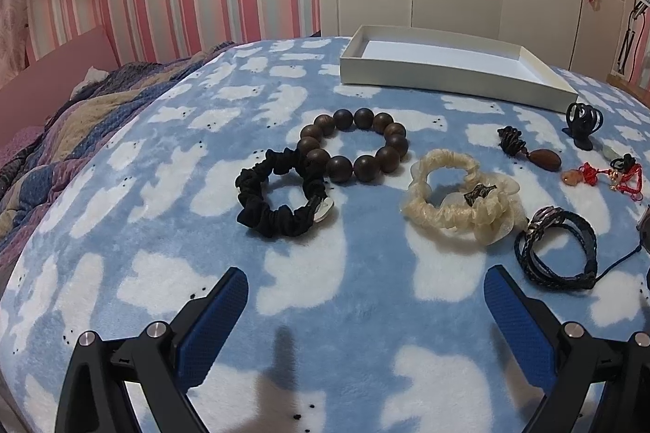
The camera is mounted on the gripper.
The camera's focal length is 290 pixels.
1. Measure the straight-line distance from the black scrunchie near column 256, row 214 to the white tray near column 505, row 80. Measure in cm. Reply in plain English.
The estimated distance from the white tray near column 505, row 80 to the black scrunchie near column 256, row 214 is 32.2 cm.
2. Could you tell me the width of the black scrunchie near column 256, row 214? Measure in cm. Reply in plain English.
The physical width of the black scrunchie near column 256, row 214 comes out to 5.8 cm.
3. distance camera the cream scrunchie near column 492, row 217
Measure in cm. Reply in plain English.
Looking through the camera, the cream scrunchie near column 492, row 217 is about 15.2 cm away.
